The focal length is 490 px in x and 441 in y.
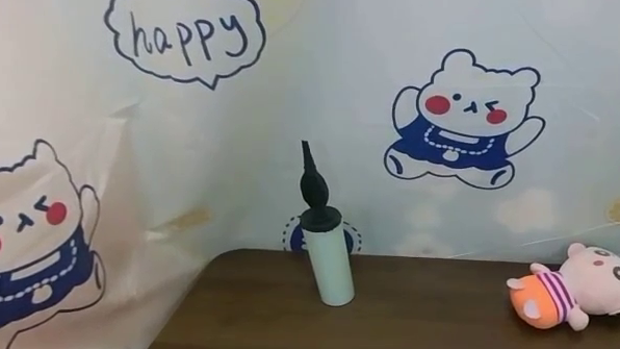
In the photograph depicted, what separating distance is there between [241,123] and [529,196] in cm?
39.2

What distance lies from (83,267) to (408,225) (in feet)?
1.31

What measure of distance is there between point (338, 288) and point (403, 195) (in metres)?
0.18

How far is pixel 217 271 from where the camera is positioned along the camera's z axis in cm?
87.2

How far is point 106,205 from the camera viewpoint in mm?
663

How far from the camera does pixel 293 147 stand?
70.9cm

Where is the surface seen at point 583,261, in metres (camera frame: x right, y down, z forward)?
(0.367, 0.129, 0.597)

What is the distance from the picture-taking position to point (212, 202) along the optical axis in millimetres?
775

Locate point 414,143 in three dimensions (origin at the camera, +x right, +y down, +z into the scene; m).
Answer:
(0.130, -0.047, 0.633)

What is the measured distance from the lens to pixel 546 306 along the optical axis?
0.57m

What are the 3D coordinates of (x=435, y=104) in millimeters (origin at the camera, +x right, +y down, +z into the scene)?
(146, -95, 588)

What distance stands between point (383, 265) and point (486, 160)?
28.7 cm

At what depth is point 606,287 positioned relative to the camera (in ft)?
1.83

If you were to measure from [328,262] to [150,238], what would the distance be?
252mm

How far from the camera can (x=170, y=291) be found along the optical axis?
77.2 centimetres

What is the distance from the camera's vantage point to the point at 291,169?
0.74 meters

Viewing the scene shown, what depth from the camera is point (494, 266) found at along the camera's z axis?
29.58 inches
